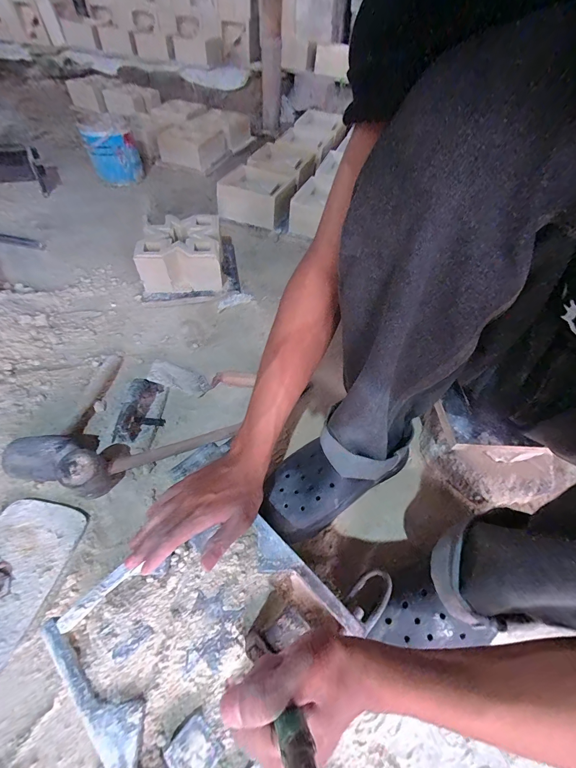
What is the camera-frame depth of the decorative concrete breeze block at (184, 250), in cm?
85.9
